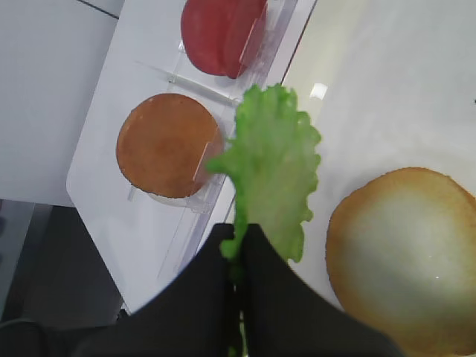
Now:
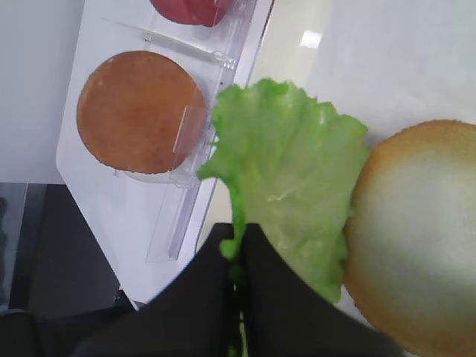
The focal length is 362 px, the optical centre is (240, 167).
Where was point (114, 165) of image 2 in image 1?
[142, 187]
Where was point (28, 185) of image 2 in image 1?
[35, 205]
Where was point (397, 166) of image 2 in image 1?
[382, 201]
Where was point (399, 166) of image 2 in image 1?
[383, 200]
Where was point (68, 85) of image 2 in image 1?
[87, 115]
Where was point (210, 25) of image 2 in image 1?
[234, 77]
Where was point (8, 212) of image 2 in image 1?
[8, 231]
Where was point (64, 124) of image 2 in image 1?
[79, 150]
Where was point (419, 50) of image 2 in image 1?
[402, 113]
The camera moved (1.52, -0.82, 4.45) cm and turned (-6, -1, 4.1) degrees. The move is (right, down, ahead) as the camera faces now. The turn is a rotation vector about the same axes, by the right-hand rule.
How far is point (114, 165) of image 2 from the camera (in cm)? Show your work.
Match in image 1: (142, 187)
Lens distortion: small
Corrected for the turn = (142, 187) rotated by (6, 1, -4.1) degrees = (149, 156)
Disparity in x = 149 - 114 = 35 px
Pixels from centre = 149 - 240 = -91 px
Depth = (focal length × move right - pixels from centre × move ahead) / disparity = (362 × 1.52 - (-91) × 4.45) / 35 = (550.24 - (-404.95)) / 35 = 955.19 / 35 = 27.3 cm
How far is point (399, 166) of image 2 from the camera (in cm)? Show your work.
Match in image 1: (383, 200)
Lens distortion: small
Corrected for the turn = (383, 200) rotated by (6, 1, -4.1) degrees = (391, 152)
Disparity in y = 152 - 166 = -14 px
Pixels from centre = 152 - 167 = -15 px
Depth = (focal length × move down - pixels from centre × move ahead) / disparity = (362 × (-0.82) - (-15) × 4.45) / (-14) = (-296.84 - (-66.75)) / (-14) = -230.09 / (-14) = 16.4 cm
